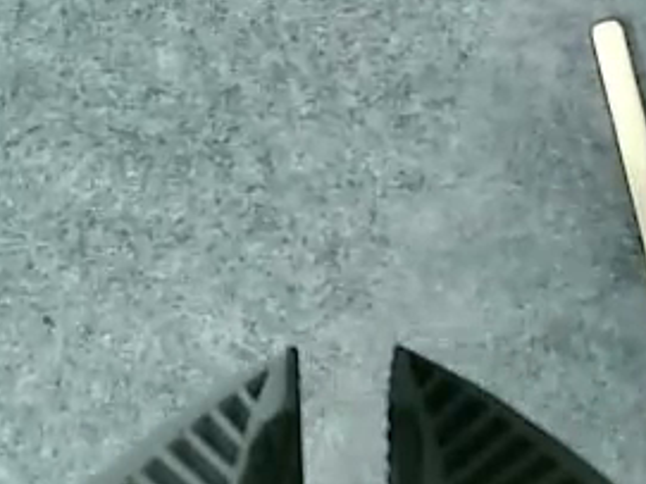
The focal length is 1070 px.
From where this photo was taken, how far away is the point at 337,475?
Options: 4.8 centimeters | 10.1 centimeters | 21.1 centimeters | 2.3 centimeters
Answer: 21.1 centimeters
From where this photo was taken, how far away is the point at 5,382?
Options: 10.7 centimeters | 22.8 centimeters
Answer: 22.8 centimeters
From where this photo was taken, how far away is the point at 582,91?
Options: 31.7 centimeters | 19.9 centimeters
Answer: 19.9 centimeters
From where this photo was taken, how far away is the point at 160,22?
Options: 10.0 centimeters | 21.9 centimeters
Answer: 21.9 centimeters
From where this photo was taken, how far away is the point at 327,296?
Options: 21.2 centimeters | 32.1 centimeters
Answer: 21.2 centimeters
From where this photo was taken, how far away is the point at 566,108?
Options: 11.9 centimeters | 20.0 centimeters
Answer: 20.0 centimeters
